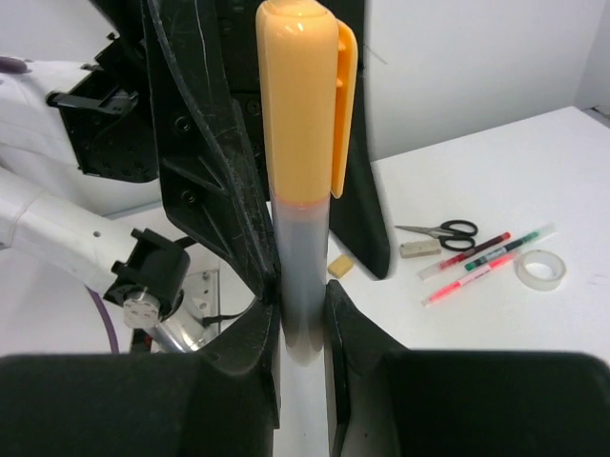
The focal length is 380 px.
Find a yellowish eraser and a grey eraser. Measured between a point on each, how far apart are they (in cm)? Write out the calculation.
Yellowish eraser: pixel (340, 266), depth ≈ 52.6 cm
Grey eraser: pixel (418, 248), depth ≈ 52.2 cm
Gap in the image plane ≈ 11.1 cm
Depth gap = 52.6 − 52.2 = 0.4 cm
Distance = √(gap in the image plane² + depth gap²) = √(11.1² + 0.4²) = 11.1 cm
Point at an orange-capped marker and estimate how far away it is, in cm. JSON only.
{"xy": [300, 171], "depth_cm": 8.8}
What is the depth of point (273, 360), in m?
0.08
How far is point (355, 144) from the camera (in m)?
0.13
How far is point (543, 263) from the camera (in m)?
0.46
